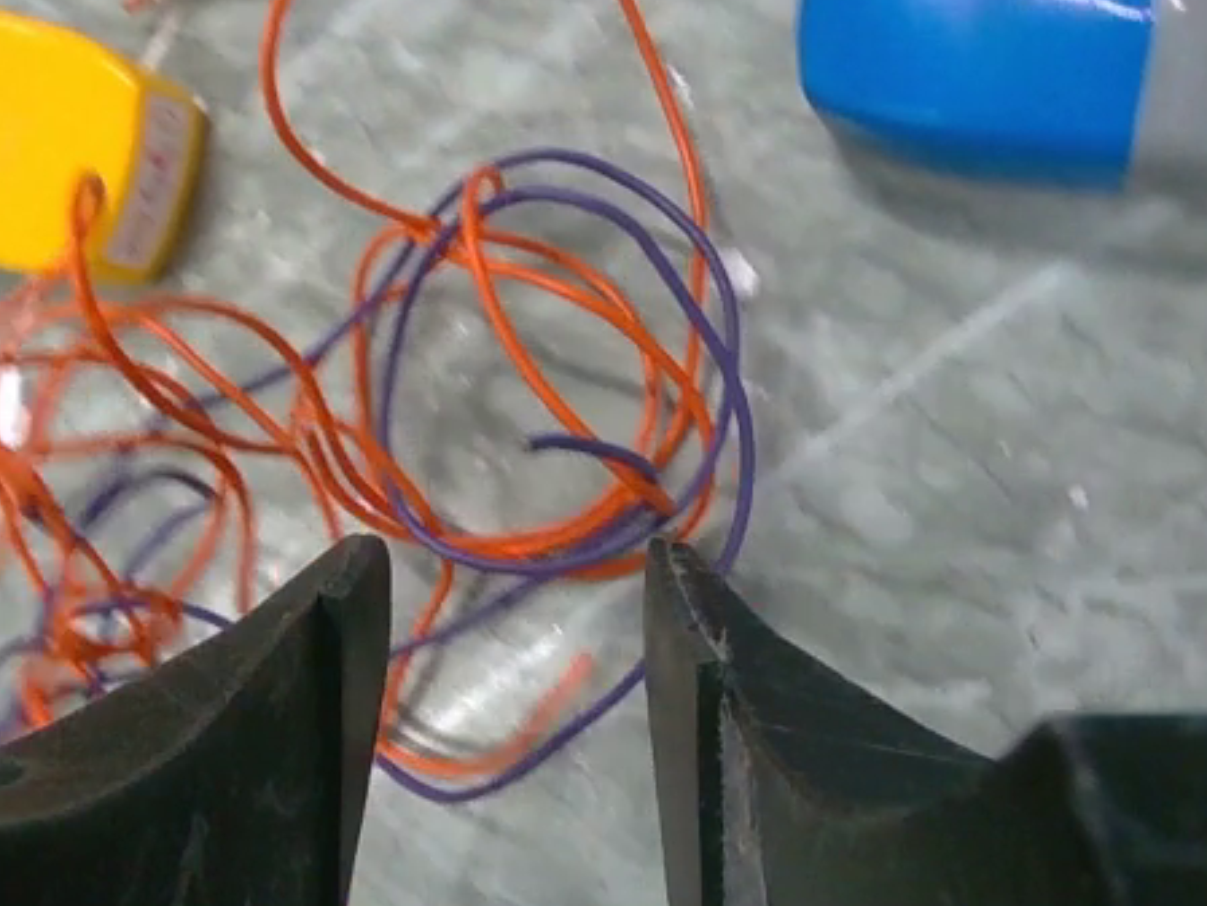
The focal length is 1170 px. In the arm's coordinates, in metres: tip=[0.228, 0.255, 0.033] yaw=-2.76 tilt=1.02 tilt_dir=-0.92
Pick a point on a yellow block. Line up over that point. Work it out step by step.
Yellow block: at (49, 108)
Where the gripper would land: (587, 566)
Offset right in the picture ≈ -0.088 m
Offset up in the picture ≈ 0.075 m
Picture right, in the arm's axes = (cos(yaw), sin(yaw)) = (cos(-2.76), sin(-2.76)) = (-0.928, -0.372)
Picture up, in the arm's axes = (-sin(yaw), cos(yaw)) = (0.372, -0.928)
Move = offset right × picture right + offset up × picture up = -0.088 × (-0.928, -0.372) + 0.075 × (0.372, -0.928) = (0.110, -0.037) m
Target = tip + move = (0.228, 0.255) + (0.110, -0.037) = (0.338, 0.218) m
Distance to move = √(0.110² + (-0.037)²) = 0.116 m
Lined up already (within 0.02 m)? 0.116 ≥ 0.02, so no
